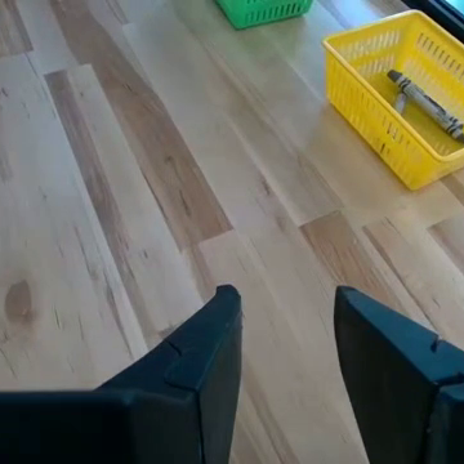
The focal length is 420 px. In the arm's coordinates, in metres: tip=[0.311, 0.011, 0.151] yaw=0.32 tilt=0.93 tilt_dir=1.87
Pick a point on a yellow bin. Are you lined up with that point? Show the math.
Yellow bin: pixel (415, 110)
Going straight down, the gripper lands at: (266, 415)
Gap right in the image ≈ 0.142 m
Gap up in the image ≈ 0.264 m
Image right, in the arm's axes = (cos(yaw), sin(yaw)) = (cos(0.32), sin(0.32)) = (0.949, 0.315)
Image up, in the arm's axes = (-sin(yaw), cos(yaw)) = (-0.315, 0.949)
Move = gap right × image right + gap up × image up = 0.142 × (0.949, 0.315) + 0.264 × (-0.315, 0.949) = (0.052, 0.295) m
Target = tip + move = (0.311, 0.011) + (0.052, 0.295) = (0.363, 0.306) m
Length of the move = √(0.052² + 0.295²) = 0.300 m
Lined up (within 0.02 m)? 0.300 ≥ 0.02, so no
